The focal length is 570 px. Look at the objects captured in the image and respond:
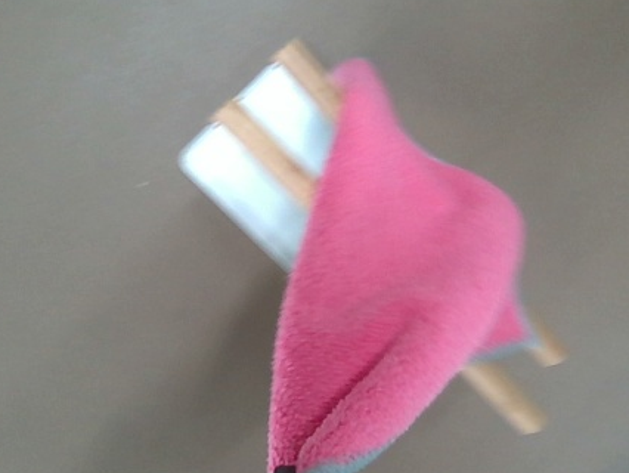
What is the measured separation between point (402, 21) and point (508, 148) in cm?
11.7

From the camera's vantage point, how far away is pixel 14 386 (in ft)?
1.219

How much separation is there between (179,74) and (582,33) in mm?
284

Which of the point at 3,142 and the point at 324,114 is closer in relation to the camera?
the point at 324,114

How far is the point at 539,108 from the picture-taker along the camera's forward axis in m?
0.416

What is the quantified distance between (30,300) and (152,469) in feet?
0.471

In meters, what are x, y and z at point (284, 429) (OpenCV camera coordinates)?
(-0.009, 0.055, 0.159)

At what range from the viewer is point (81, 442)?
385 millimetres

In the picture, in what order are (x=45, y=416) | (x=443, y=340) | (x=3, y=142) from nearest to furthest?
(x=443, y=340)
(x=3, y=142)
(x=45, y=416)

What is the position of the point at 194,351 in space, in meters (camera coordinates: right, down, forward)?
(-0.082, 0.079, 0.392)

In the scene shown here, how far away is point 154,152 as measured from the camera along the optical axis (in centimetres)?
36.9

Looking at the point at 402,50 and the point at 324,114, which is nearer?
the point at 324,114

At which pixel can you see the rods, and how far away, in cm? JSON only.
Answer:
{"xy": [511, 402], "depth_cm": 29.7}

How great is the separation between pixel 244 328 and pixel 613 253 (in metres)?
0.297

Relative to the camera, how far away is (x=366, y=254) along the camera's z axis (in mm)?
210

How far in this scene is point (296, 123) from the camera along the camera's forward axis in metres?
0.347

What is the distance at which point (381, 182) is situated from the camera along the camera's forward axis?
24.1 centimetres

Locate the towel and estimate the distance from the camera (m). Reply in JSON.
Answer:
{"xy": [393, 291], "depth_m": 0.197}

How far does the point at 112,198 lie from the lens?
14.49 inches
